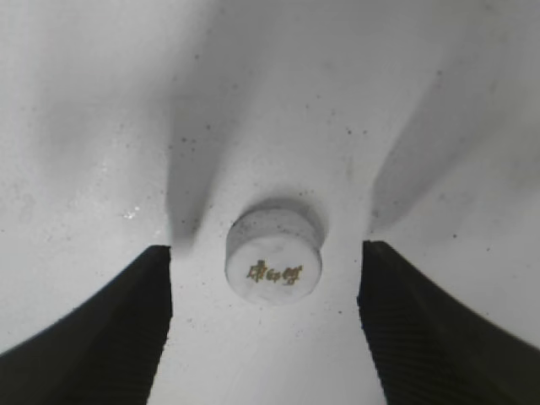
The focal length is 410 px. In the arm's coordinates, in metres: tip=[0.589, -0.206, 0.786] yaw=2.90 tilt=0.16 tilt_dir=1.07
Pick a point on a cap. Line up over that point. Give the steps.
Cap: at (273, 257)
Where the gripper would land: (268, 274)
Offset right in the image: about 0.001 m
Offset up in the image: about 0.008 m
Image right, in the arm's axes = (cos(yaw), sin(yaw)) = (cos(2.90), sin(2.90)) = (-0.971, 0.239)
Image up, in the arm's axes = (-sin(yaw), cos(yaw)) = (-0.239, -0.971)
Move = offset right * image right + offset up * image up = 0.001 * (-0.971, 0.239) + 0.008 * (-0.239, -0.971) = (-0.003, -0.008) m
Goal = tip + move = (0.589, -0.206) + (-0.003, -0.008) = (0.586, -0.214) m
Distance to move = sqrt((-0.003)^2 + (-0.008)^2) = 0.009 m
Lined up already (within 0.02 m)? 0.009 < 0.02, so yes
